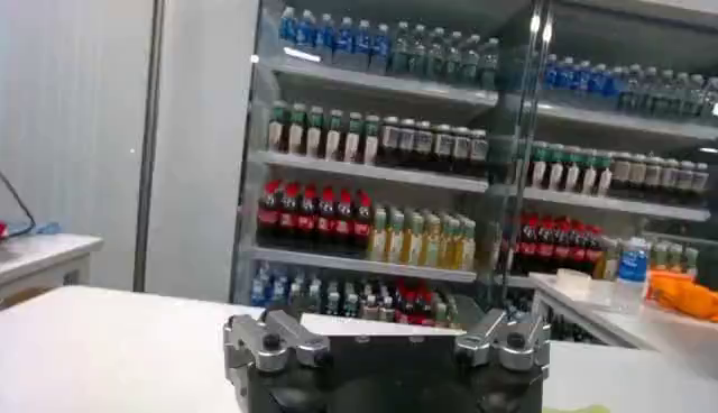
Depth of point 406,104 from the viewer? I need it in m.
Approximately 1.680 metres.
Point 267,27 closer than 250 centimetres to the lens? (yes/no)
yes
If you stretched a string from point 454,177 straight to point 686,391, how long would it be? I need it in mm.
Somewhere around 971 millimetres.
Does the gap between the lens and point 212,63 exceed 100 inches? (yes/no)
no
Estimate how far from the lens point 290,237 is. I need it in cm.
Looks like 144.2 centimetres.
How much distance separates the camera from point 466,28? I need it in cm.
Around 155.6 centimetres.
